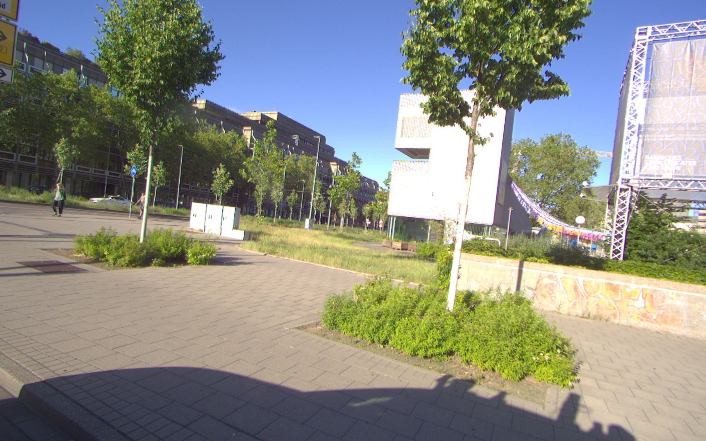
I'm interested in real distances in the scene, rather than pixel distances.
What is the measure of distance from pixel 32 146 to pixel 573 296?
231 feet

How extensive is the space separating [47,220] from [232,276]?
13.4 m

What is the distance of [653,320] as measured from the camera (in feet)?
23.4

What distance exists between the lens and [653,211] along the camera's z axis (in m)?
14.7

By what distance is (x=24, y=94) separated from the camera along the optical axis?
48.9 metres

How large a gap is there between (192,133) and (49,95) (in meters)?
66.1

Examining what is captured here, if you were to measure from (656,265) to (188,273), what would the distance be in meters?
13.1

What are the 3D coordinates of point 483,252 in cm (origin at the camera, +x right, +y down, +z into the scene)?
(339, 79, 999)

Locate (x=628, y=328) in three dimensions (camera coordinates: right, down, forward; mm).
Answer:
(5126, 1938, 7134)

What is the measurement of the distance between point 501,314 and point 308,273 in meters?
5.15

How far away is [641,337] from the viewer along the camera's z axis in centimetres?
654

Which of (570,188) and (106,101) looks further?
(570,188)

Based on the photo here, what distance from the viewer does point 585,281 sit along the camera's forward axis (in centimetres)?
770

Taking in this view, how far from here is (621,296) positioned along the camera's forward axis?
7.40 meters

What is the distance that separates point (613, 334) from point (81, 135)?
200 ft

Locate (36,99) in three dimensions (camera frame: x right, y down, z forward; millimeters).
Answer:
(-45127, -16527, 55270)

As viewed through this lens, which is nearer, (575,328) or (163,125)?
(575,328)

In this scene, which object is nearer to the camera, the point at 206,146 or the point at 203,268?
the point at 203,268

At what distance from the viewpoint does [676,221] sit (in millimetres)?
13999

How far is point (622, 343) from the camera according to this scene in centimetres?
589

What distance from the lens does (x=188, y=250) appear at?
340 inches

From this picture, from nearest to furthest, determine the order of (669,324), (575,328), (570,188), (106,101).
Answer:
(575,328), (669,324), (106,101), (570,188)

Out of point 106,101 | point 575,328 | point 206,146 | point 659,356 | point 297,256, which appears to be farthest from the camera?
point 206,146
